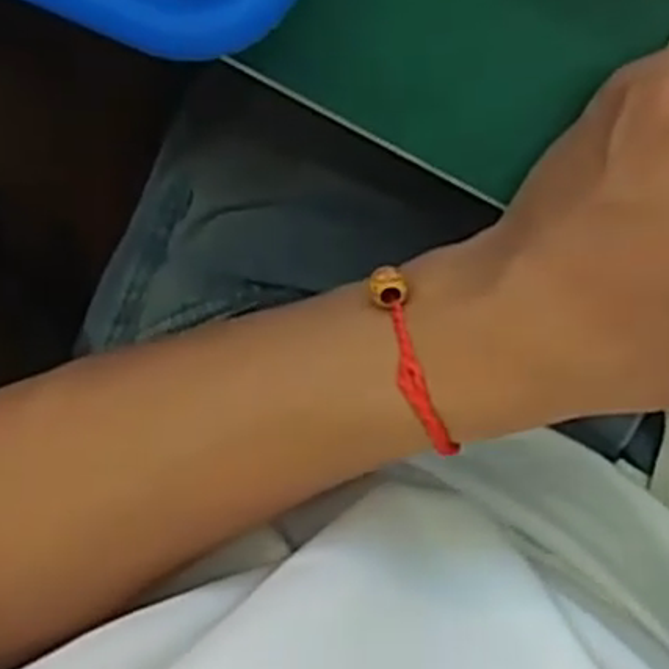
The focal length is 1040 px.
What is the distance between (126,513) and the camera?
0.829ft

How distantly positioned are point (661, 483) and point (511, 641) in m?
0.12

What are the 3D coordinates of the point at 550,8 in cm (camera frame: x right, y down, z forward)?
(5.7, -8.6, 26.8)

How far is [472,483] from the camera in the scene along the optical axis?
0.32 meters

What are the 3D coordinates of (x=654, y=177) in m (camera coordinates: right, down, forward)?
(0.070, -0.034, 0.223)

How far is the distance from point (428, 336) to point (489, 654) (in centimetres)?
7.5

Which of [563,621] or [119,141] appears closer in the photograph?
[563,621]

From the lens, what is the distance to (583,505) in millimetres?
332

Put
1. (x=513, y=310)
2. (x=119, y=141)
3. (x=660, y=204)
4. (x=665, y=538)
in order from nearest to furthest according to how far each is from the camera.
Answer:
(x=660, y=204) → (x=513, y=310) → (x=665, y=538) → (x=119, y=141)

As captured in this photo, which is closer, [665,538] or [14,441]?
[14,441]

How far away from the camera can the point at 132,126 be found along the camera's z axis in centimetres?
44.9

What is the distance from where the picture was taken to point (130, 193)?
1.489 feet

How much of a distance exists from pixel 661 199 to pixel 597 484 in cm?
14.4

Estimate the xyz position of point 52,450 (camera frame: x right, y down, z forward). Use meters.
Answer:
(-0.067, 0.027, 0.253)

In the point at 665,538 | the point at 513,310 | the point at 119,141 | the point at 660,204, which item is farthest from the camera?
the point at 119,141

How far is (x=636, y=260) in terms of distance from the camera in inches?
8.94

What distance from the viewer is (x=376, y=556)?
265mm

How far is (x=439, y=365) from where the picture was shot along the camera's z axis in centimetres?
25.2

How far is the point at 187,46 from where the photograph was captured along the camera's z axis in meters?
0.24

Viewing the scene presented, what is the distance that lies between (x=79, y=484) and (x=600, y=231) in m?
0.13

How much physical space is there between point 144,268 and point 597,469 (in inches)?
7.88

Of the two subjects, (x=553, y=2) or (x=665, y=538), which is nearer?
(x=553, y=2)

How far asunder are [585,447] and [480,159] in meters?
0.12
